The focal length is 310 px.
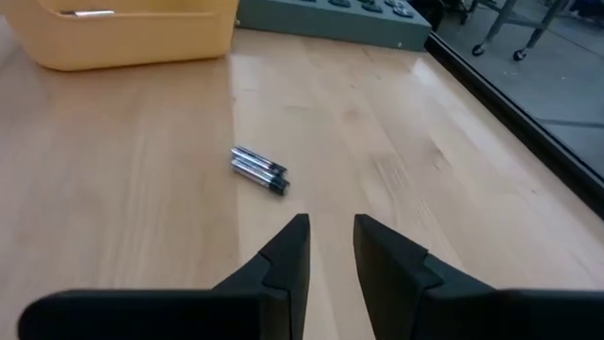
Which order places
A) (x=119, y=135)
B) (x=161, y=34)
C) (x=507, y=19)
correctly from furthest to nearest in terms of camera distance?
(x=507, y=19)
(x=161, y=34)
(x=119, y=135)

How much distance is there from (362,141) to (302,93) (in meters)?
0.086

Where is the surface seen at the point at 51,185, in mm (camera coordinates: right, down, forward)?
(-151, 9, 185)

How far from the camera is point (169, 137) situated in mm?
235

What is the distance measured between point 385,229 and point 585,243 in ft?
0.791

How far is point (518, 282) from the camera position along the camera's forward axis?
0.196m

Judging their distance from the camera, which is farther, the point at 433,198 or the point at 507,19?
the point at 507,19

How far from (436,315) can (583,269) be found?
0.238 metres

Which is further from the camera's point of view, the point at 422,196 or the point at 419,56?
the point at 419,56

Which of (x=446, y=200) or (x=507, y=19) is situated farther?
(x=507, y=19)

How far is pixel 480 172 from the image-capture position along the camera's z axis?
0.901 ft

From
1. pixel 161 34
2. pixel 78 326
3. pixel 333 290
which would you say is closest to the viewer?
pixel 78 326

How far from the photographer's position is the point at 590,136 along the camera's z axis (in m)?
2.283

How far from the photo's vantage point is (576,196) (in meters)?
0.275

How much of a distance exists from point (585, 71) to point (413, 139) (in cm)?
444.3

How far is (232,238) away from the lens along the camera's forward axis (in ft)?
0.597

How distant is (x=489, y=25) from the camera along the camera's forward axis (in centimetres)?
363.7

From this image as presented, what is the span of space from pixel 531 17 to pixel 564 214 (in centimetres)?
415.3

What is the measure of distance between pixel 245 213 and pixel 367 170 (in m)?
0.105

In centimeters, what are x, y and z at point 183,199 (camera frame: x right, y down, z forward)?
(-7.5, 1.9, 19.5)

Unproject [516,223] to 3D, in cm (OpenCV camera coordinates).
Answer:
(16.3, 4.1, 23.5)

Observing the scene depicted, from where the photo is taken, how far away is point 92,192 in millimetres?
187

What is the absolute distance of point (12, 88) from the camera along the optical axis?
24.3cm
